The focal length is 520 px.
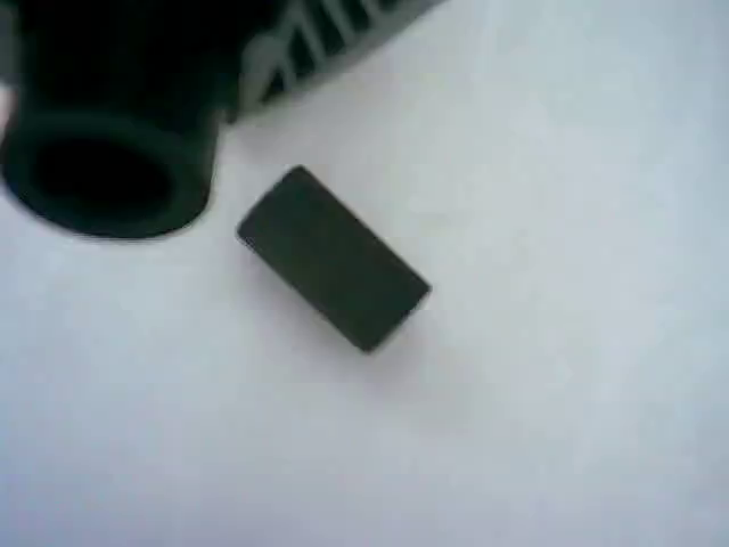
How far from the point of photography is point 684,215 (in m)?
0.23

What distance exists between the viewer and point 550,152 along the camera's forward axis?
0.760 feet

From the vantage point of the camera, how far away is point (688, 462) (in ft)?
0.84

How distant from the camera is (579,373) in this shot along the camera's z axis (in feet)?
0.82

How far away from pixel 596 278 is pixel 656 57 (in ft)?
0.32

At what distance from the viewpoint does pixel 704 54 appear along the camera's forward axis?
0.22 metres

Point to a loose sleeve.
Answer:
[333, 275]

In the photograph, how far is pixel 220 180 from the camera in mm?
242

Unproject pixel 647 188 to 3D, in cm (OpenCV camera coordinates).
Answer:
(12.9, -3.4, 23.1)

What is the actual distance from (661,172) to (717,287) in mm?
60

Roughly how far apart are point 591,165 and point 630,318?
74mm

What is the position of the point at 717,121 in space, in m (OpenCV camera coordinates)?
(0.155, -0.062, 0.223)

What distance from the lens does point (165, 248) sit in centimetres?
25.2

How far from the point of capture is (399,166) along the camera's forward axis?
238 mm

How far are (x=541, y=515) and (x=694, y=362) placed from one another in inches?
4.18
